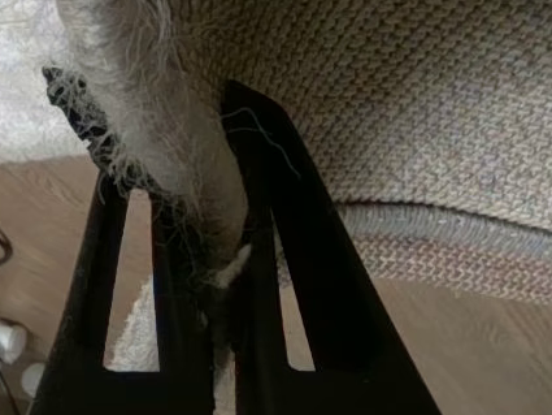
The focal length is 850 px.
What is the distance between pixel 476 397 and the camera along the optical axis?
79.9 centimetres

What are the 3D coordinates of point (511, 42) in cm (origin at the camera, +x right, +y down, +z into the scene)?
(4.0, -2.9, 15.6)

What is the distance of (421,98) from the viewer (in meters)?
0.166

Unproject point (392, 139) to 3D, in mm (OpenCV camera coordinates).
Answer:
(23, -14, 176)

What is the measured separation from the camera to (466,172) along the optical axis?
0.189 meters

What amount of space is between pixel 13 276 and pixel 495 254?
74.1 cm

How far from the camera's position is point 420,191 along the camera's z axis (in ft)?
0.647

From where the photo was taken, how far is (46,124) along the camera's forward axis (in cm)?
55.9

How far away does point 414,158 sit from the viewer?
183 millimetres

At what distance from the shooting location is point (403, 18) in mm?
149

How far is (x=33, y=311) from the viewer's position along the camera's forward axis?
987mm

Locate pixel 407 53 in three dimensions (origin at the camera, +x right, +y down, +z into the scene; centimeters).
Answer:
(2.3, -2.7, 15.6)

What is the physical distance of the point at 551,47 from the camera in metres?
0.157
